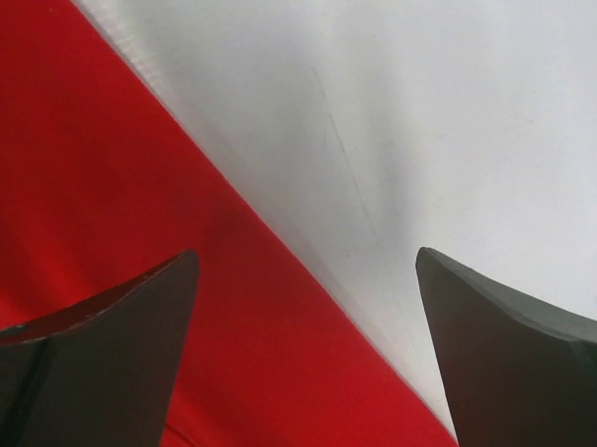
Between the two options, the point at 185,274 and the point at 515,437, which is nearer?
the point at 515,437

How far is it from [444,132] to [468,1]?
60 millimetres

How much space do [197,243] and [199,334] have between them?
0.04m

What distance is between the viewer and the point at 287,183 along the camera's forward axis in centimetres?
16.3

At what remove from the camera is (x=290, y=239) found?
0.552 ft

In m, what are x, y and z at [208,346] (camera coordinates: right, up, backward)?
(-0.042, -0.058, -0.170)

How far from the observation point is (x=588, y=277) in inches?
8.02

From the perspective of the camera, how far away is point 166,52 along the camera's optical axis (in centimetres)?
14.4

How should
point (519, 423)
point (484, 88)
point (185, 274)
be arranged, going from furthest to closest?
point (484, 88) → point (185, 274) → point (519, 423)

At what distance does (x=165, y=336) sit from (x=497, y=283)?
4.03 inches

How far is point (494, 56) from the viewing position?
16.7 centimetres

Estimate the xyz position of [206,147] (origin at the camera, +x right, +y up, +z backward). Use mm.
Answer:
(-39, 32, -154)

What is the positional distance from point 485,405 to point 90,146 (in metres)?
0.16

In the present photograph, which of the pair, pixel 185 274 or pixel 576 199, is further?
pixel 576 199

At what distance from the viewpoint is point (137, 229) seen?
0.510ft

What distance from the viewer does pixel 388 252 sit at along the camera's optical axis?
0.589 feet

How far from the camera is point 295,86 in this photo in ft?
0.52

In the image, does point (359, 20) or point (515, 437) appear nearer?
point (515, 437)

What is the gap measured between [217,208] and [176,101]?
0.05 meters

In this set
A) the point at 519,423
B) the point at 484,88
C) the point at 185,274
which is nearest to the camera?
the point at 519,423

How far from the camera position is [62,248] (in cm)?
15.3

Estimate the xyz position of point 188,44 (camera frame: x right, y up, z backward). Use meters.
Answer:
(-0.045, 0.073, -0.146)

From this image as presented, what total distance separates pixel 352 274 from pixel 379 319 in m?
0.03
